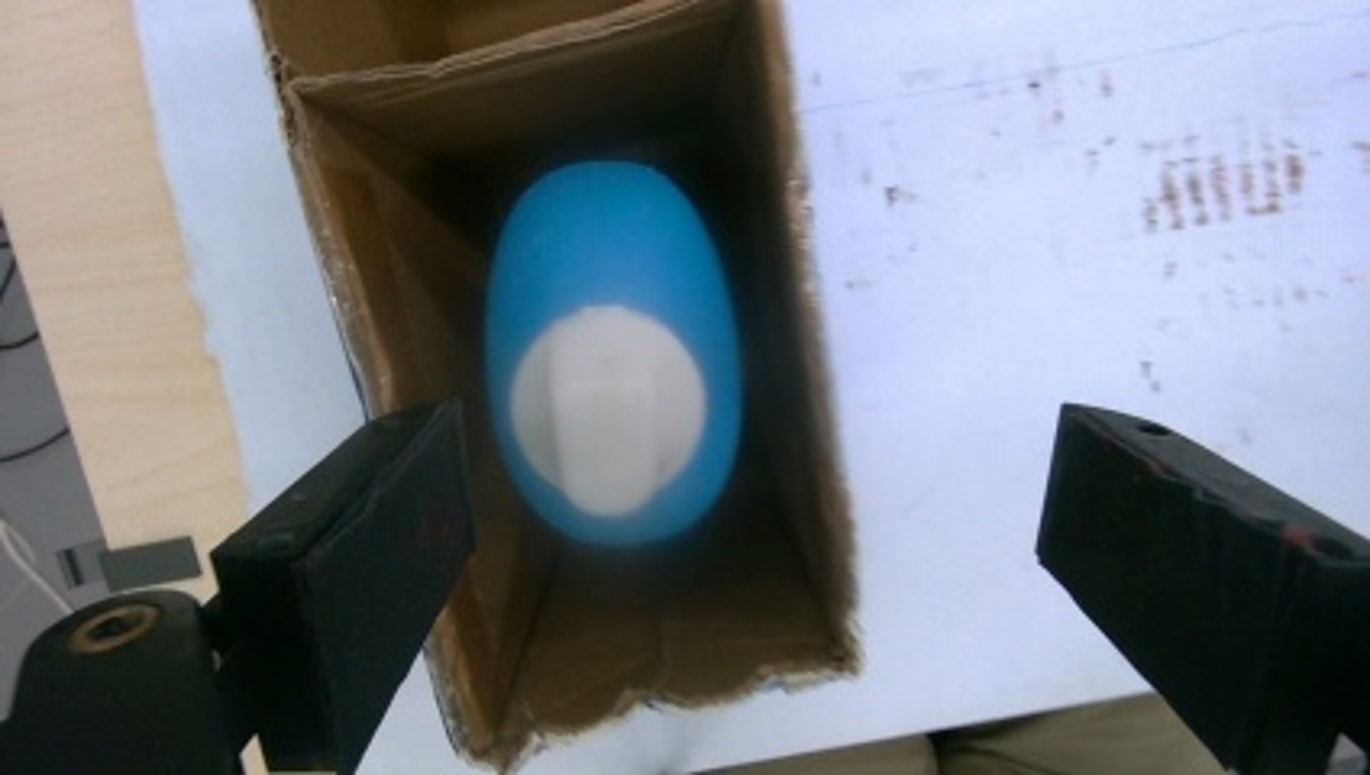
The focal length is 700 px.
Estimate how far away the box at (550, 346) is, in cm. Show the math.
True size ≈ 10.0 cm
Edges: (363, 388), (814, 288)
Size in pixels = sqrt((814 - 363)^2 + (388 - 288)^2) = 462 px
Distance from the camera = focal length * true size / size in pixels = 700 * 10.0 / 462 = 15.2 cm
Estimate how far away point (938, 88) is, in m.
0.303
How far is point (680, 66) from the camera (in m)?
0.186
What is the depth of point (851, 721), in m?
0.342
